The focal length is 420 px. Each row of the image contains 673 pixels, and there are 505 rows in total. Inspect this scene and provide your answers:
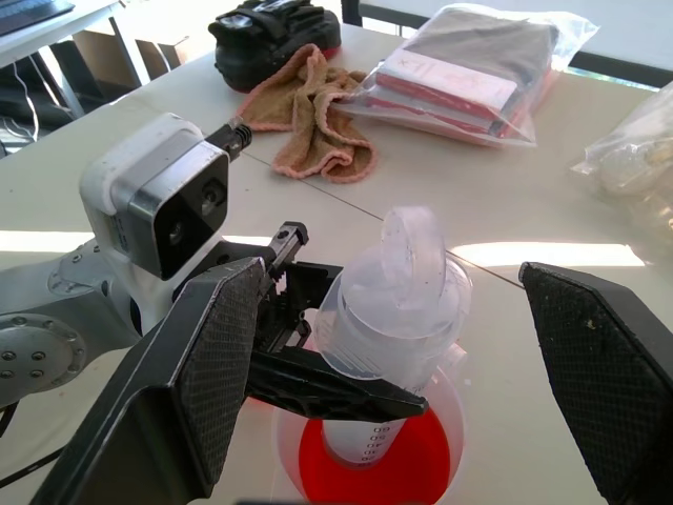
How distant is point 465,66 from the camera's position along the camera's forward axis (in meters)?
0.523

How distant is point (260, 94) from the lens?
63.1 cm

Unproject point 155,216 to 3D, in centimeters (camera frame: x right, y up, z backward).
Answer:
(-5.4, 1.1, -12.8)

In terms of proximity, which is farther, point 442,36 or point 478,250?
point 442,36

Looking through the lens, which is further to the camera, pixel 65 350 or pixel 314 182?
pixel 314 182

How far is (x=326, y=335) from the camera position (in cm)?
14.2

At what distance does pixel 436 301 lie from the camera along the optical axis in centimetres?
12.5

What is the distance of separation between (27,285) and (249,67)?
511 millimetres

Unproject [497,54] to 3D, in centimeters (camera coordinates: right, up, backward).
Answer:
(21.6, 25.6, -53.9)

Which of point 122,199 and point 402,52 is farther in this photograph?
point 402,52

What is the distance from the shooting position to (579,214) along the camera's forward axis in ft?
1.357

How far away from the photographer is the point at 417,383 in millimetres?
139

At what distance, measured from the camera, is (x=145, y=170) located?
132 millimetres

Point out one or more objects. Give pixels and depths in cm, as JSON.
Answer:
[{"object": "syringe", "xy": [394, 316], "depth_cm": 12.6}]

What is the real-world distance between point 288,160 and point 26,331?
0.360m

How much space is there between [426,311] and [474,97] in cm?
42.7

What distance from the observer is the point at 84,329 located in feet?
0.672

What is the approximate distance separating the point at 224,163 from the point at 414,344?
0.302 ft
